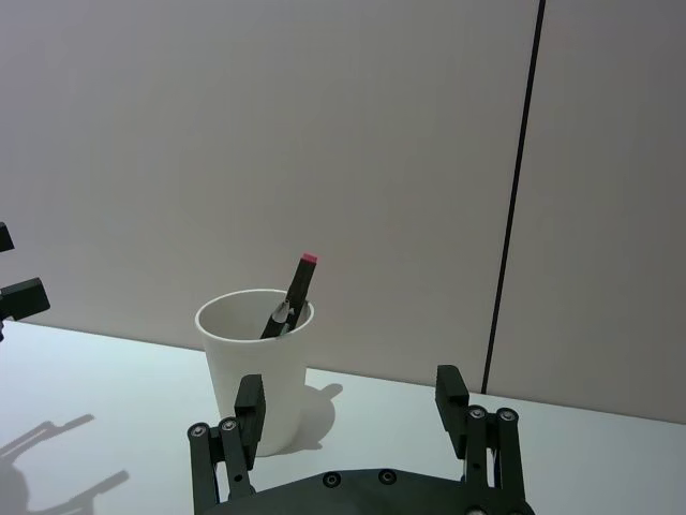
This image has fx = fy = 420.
Question: Compute the depth of the surface at (377, 121) in camera coordinates.
Answer: about 35.2 cm

Question: farther from camera: the surface at (613, 408) or the surface at (598, 493)?
Answer: the surface at (613, 408)

Question: Checking: how far is the surface at (359, 211) from my camera right now?
Answer: about 38.0 cm

